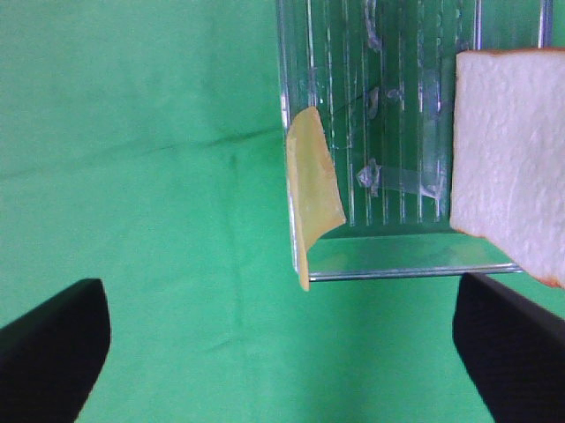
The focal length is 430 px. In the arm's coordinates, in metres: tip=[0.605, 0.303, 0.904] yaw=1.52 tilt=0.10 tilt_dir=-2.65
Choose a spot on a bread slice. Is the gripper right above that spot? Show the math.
Bread slice: at (508, 128)
Going straight down, the gripper lands at: (289, 168)
Gap right in the picture ≈ 0.107 m
Gap up in the picture ≈ 0.037 m
Picture right, in the arm's axes = (cos(yaw), sin(yaw)) = (cos(1.52), sin(1.52)) = (0.051, 0.999)
Picture up, in the arm's axes = (-sin(yaw), cos(yaw)) = (-0.999, 0.051)
Move = gap right · picture right + gap up · picture up = 0.107 · (0.051, 0.999) + 0.037 · (-0.999, 0.051) = (-0.032, 0.109) m
New position = tip + move = (0.605, 0.303) + (-0.032, 0.109) = (0.573, 0.412) m
Length of the move = √((-0.032)² + 0.109²) = 0.114 m
Lined up (within 0.02 m)? 0.114 ≥ 0.02, so no
